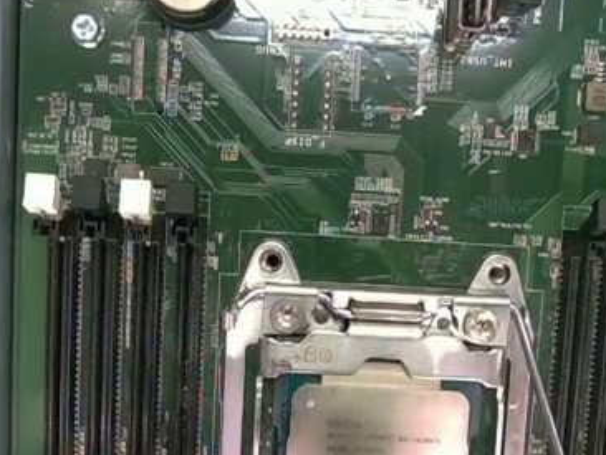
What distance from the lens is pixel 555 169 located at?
0.16 meters

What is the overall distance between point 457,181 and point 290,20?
0.187ft

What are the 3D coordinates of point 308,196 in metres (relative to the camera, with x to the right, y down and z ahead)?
(0.002, -0.008, 0.164)

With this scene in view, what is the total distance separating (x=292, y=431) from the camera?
0.16 metres

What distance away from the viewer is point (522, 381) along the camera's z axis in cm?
16.2

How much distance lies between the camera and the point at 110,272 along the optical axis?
161 mm

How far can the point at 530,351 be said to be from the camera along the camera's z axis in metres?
0.16

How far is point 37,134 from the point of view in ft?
0.54

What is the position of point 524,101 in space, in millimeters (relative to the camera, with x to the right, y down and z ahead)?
(55, -31, 165)

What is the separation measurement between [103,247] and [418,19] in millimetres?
95

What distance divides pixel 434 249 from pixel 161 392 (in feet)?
0.25

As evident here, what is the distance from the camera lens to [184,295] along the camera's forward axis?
0.532 feet

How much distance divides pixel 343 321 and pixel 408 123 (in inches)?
2.04

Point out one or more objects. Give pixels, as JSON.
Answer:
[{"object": "lever wire", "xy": [558, 447]}]

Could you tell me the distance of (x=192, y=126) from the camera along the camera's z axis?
0.541ft
